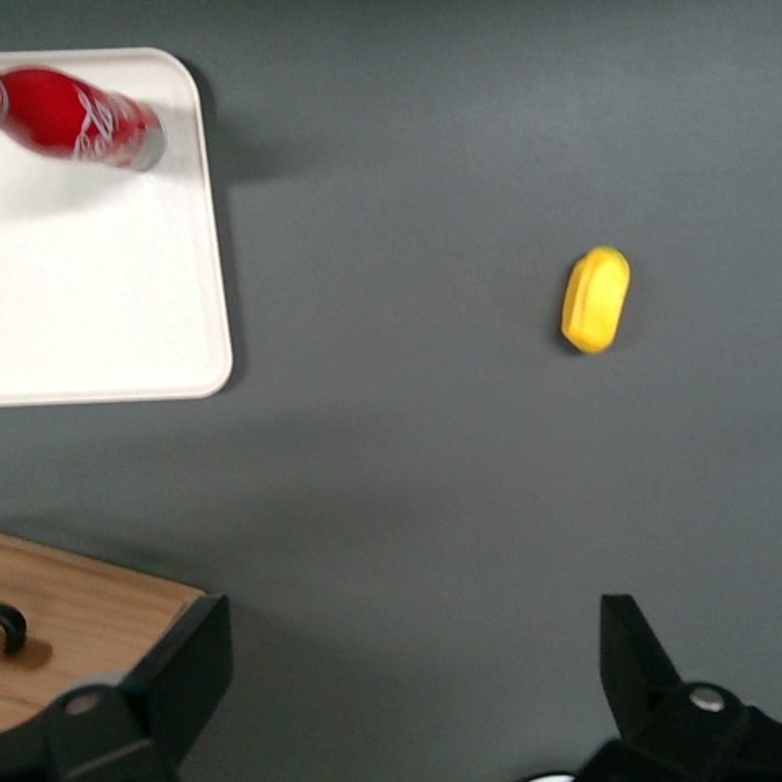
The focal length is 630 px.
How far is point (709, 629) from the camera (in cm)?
61.0
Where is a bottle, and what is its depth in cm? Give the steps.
Position in the image: (51, 113)
Endpoints: (29, 149), (59, 71)
Size in pixels = √((59 - 29)² + (149 - 71)²) = 84 px
Physical size ≈ 4.9 cm
Depth = focal length · physical size / size in pixels = 630 · 4.9 / 84 = 36.8 cm
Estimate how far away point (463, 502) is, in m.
0.566
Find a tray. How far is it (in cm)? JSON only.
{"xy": [72, 277], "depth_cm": 50.2}
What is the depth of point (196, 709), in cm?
12.4
